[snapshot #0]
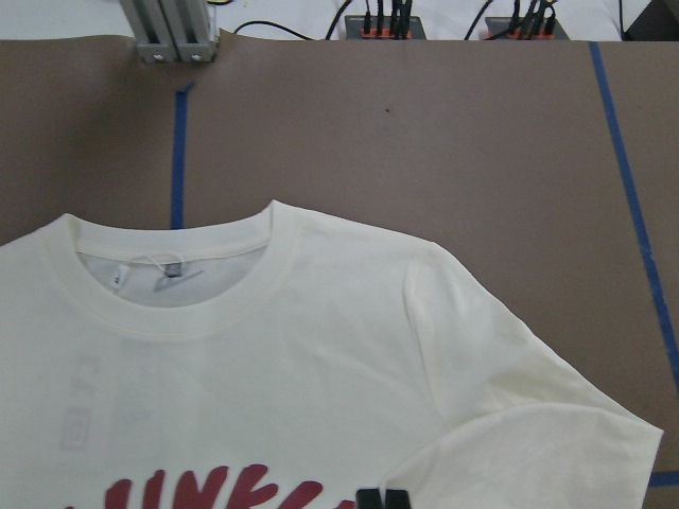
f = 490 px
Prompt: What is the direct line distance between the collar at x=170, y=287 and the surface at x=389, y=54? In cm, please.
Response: ~29.4 cm

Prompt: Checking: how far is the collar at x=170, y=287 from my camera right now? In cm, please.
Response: Looks like 38.3 cm.

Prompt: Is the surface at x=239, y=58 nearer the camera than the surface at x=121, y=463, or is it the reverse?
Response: the surface at x=121, y=463

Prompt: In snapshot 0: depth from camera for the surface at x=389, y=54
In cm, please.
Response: That's 46.8 cm.

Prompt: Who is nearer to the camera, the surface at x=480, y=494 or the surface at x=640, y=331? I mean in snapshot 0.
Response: That's the surface at x=480, y=494.

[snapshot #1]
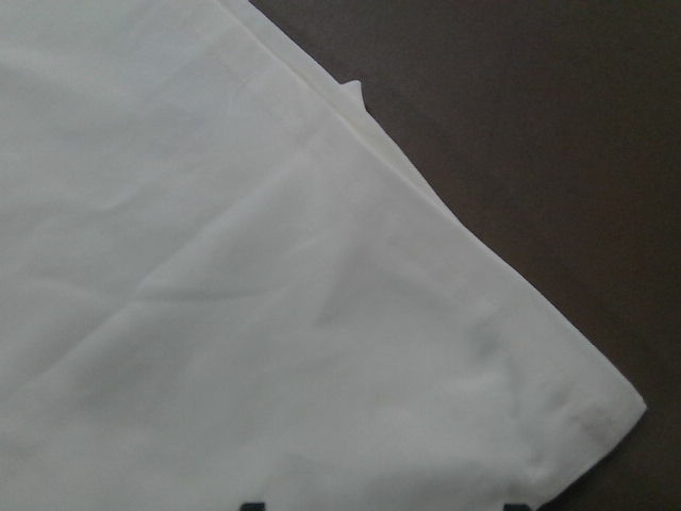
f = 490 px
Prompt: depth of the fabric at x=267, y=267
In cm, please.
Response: Depth: 19.4 cm.

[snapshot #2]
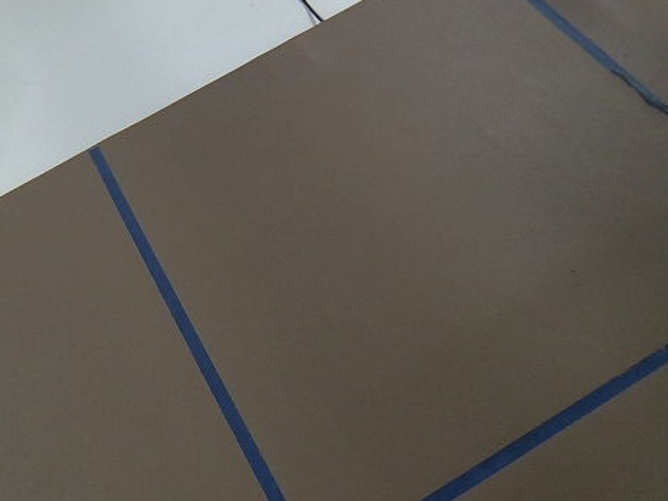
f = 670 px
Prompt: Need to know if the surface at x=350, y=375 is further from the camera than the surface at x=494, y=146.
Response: no

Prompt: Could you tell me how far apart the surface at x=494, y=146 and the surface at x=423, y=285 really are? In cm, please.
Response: Estimated: 13.4 cm.

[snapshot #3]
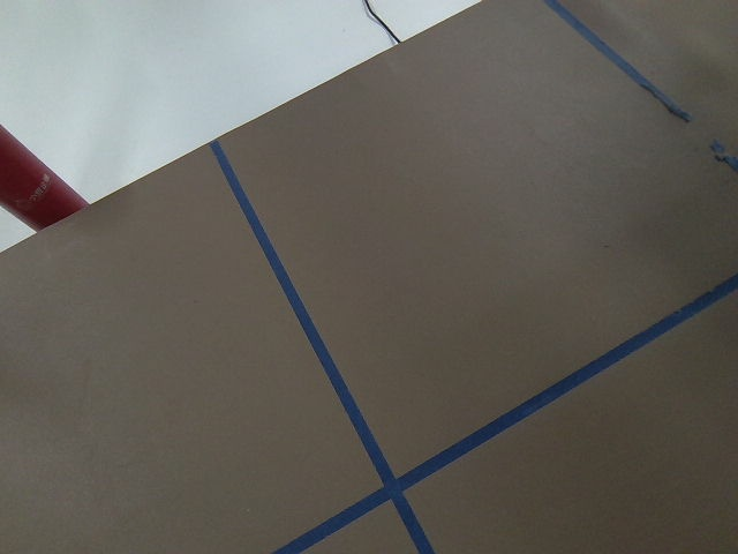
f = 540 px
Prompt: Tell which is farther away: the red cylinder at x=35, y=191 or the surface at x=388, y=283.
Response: Looks like the red cylinder at x=35, y=191.

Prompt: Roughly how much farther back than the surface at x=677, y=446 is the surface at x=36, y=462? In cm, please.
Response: Close to 6.6 cm.

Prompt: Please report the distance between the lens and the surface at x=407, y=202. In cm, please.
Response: Looks like 51.1 cm.

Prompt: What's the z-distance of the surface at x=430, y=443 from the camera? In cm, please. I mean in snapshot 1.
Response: That's 16.4 cm.

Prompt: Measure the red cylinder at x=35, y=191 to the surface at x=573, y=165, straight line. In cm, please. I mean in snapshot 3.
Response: It's about 55.3 cm.

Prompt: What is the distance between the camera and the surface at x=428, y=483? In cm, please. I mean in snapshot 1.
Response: Estimated at 16.1 cm.

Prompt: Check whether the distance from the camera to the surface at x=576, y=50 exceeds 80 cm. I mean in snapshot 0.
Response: no

